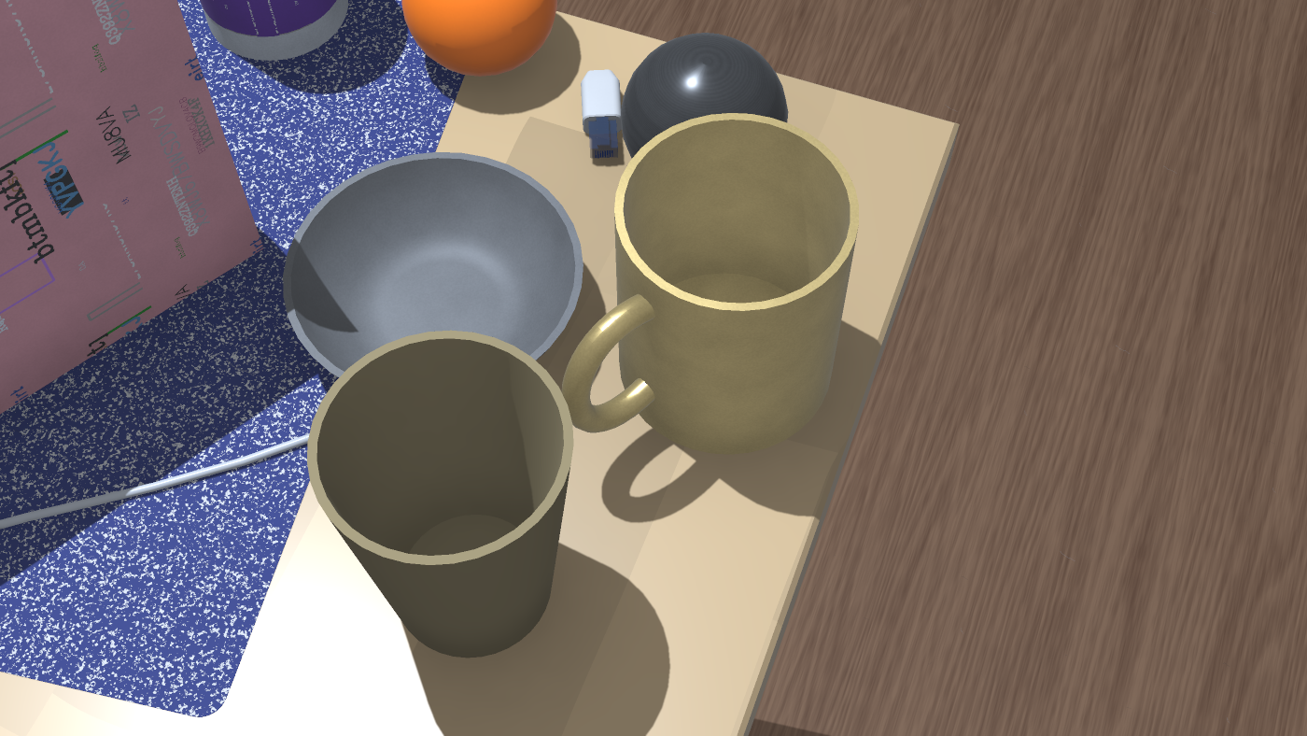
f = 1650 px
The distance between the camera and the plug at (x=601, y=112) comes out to 687 mm.
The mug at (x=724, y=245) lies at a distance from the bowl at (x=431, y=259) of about 118 mm.
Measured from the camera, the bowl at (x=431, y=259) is 659 mm away.
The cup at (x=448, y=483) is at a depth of 583 mm.
